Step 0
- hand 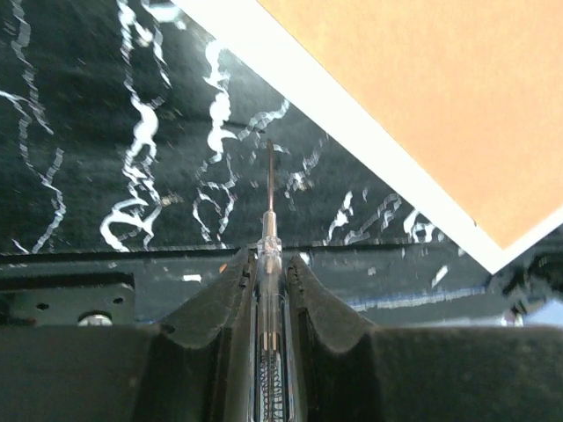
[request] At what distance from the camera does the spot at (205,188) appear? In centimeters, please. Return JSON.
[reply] {"value_cm": 20.3}
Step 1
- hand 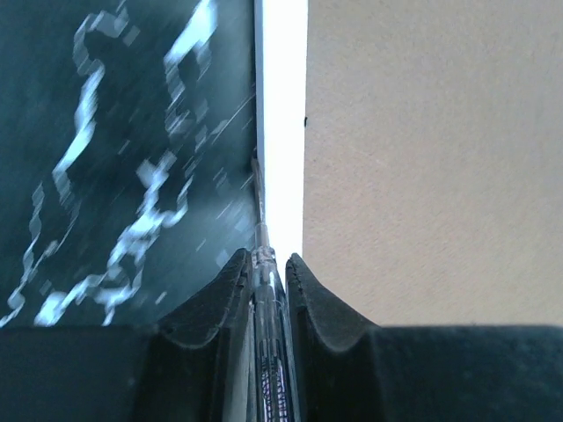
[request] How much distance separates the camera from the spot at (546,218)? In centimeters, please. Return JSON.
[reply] {"value_cm": 20.8}
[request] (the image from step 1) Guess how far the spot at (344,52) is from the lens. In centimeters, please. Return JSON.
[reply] {"value_cm": 16.5}
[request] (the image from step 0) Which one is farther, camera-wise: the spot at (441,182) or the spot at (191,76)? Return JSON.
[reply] {"value": "spot at (441,182)"}
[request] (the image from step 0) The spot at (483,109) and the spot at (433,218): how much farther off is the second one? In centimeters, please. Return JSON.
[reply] {"value_cm": 5.5}
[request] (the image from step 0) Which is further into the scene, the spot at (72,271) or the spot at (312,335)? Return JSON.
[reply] {"value": "spot at (72,271)"}
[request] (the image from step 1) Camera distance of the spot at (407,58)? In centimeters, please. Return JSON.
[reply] {"value_cm": 16.6}
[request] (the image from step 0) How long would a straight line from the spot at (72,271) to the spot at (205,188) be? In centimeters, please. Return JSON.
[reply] {"value_cm": 9.1}
